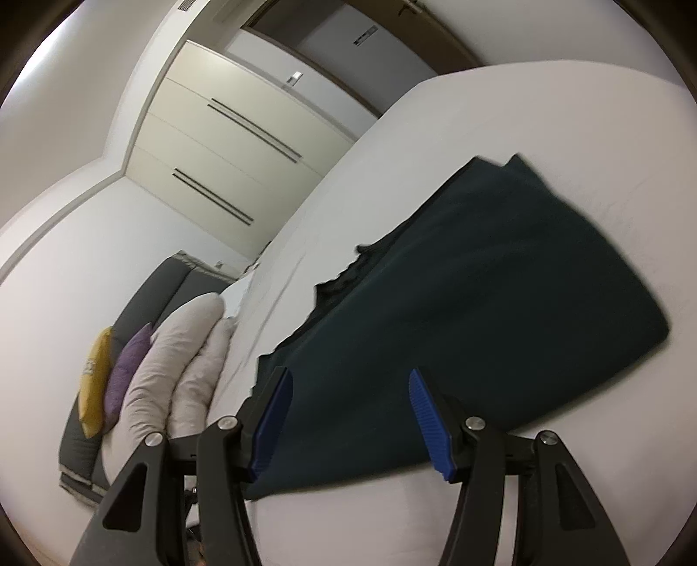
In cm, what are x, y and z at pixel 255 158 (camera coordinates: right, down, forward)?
(-81.0, -123.8, 199.3)

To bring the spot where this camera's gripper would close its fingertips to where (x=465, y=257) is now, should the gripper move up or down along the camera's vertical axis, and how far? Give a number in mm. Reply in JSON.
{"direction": "up", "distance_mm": 68}

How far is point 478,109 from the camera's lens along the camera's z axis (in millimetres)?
322

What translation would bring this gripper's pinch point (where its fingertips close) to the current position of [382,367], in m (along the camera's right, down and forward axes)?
(0.025, 0.015, 0.073)

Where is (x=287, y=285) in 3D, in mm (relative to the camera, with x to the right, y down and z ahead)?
(-154, -39, 660)

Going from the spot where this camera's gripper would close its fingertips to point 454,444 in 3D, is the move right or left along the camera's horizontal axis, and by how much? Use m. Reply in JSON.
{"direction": "right", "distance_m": 0.031}

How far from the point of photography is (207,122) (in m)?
1.712

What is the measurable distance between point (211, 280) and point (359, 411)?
2.094 meters

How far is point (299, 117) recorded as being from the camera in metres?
1.779

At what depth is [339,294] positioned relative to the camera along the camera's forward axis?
35.4 centimetres

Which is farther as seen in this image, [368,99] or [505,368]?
[368,99]

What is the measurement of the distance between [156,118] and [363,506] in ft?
9.787

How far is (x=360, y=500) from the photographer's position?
0.506 ft

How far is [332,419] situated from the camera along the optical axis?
0.728 feet

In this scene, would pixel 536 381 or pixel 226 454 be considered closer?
pixel 226 454

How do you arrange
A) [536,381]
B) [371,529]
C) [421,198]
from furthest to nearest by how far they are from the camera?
[421,198] → [371,529] → [536,381]

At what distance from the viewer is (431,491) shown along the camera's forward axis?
0.125 metres

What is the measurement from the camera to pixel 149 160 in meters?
1.849

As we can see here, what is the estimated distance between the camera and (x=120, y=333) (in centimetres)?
122.1

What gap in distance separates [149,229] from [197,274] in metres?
0.817

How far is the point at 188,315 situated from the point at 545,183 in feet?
3.592

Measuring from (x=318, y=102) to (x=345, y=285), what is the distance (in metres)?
2.610

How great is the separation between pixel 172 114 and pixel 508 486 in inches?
113.86

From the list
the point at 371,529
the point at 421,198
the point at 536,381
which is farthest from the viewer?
the point at 421,198

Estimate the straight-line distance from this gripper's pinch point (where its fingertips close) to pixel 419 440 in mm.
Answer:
68

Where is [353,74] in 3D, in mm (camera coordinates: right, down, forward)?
(48, -2506, 2176)

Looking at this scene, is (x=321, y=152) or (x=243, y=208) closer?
(x=321, y=152)
